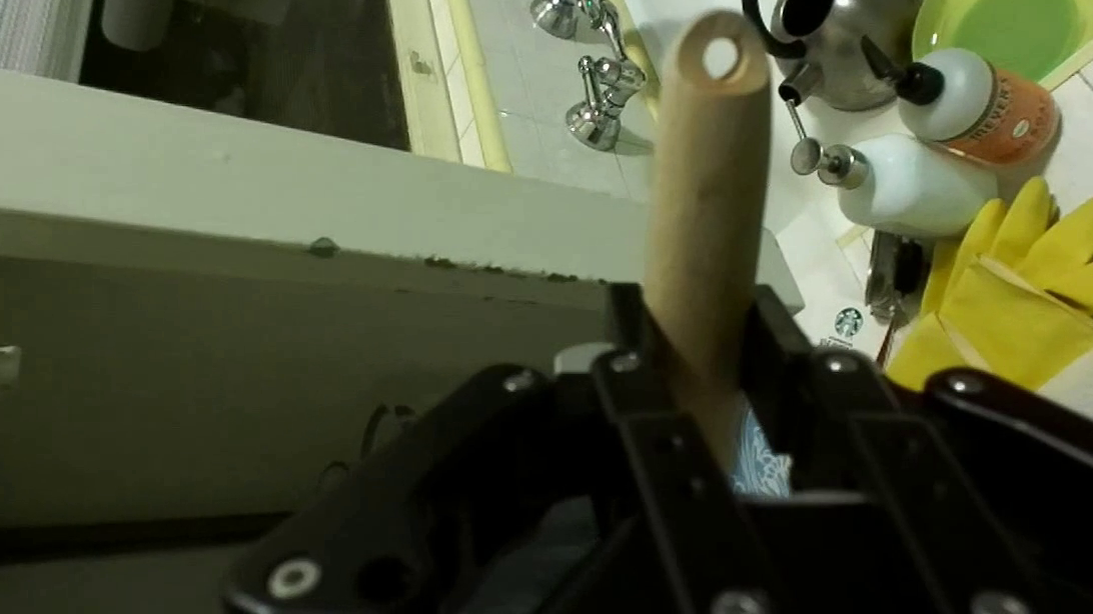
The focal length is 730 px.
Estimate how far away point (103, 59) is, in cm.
119.5
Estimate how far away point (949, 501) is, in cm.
8.7
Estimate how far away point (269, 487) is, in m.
0.431
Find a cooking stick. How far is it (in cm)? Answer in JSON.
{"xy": [715, 110], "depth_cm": 13.2}
